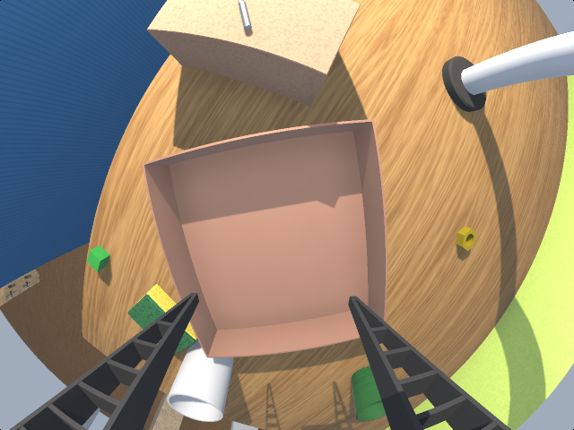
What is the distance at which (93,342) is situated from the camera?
0.989 ft

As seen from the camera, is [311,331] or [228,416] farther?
[228,416]

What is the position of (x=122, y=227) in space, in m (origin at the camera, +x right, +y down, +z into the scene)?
(-0.233, 0.017, 0.256)

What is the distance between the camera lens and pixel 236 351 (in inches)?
9.49

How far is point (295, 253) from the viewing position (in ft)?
0.879

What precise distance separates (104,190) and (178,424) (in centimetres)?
152.5

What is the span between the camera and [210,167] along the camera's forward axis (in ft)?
0.799

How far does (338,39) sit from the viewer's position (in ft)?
0.453

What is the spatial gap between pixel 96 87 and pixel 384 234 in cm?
61.5

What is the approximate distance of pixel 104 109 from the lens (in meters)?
0.377

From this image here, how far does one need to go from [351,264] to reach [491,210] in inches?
11.15

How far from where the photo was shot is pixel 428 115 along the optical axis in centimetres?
24.1

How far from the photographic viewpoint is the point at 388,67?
227 millimetres

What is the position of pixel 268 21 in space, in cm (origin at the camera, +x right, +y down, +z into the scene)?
(-1.5, -15.7, 13.3)

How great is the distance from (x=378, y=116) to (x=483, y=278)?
0.369 metres

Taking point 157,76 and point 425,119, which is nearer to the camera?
point 157,76

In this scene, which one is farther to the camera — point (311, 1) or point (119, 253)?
point (119, 253)
